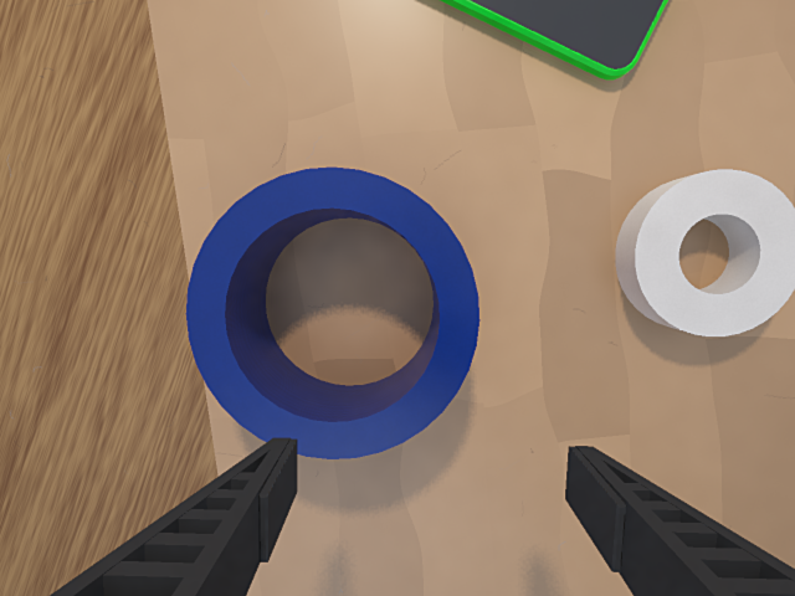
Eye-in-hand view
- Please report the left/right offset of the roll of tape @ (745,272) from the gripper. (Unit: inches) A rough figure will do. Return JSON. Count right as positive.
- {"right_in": 5}
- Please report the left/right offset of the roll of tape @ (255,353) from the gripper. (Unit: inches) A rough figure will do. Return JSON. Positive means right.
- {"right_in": -3}
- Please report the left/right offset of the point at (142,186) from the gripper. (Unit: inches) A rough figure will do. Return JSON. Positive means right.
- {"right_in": -5}
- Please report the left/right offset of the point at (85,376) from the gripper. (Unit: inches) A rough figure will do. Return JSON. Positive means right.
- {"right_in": -6}
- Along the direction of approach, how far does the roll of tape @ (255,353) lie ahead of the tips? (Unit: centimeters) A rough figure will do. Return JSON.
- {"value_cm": 6}
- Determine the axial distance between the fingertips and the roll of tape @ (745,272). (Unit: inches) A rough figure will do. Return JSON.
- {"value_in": 3}
